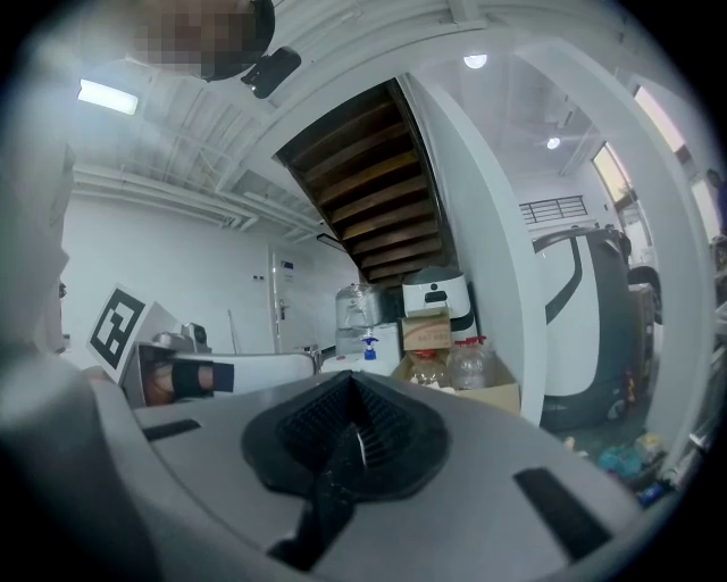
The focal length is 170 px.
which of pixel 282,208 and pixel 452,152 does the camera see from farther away It's pixel 282,208.
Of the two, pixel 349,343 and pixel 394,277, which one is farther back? Pixel 394,277 sits farther back.
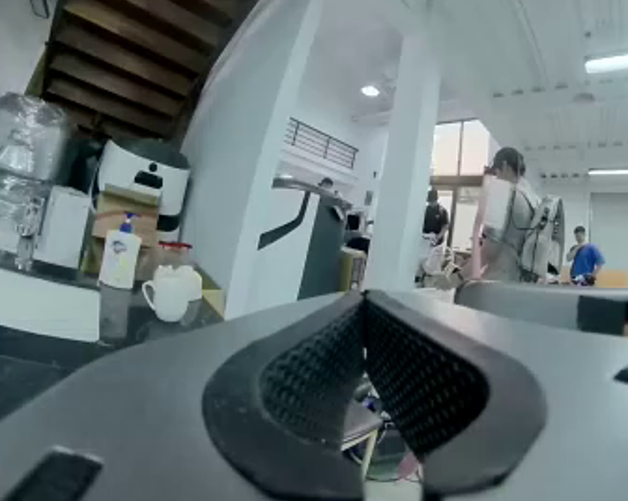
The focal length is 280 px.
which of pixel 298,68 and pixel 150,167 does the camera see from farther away It's pixel 150,167.
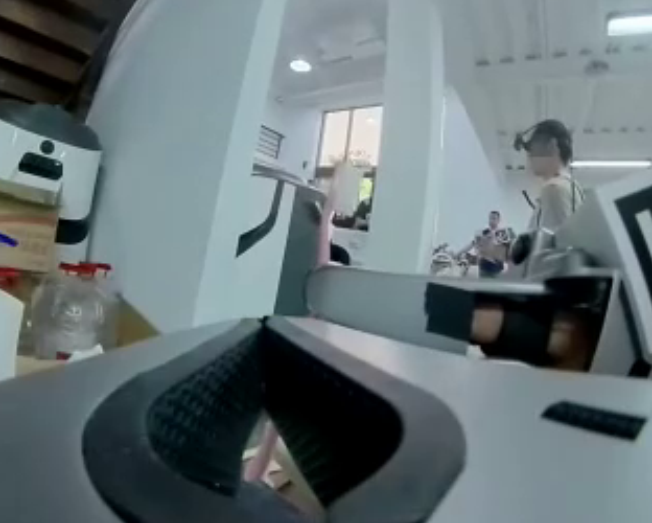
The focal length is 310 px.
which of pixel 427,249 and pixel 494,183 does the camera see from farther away It's pixel 494,183.
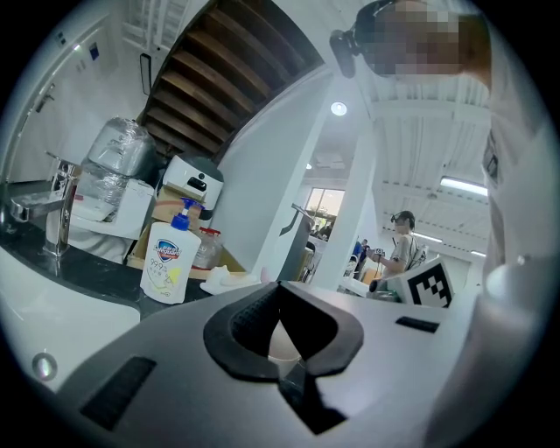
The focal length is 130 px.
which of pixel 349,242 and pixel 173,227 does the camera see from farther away It's pixel 349,242.
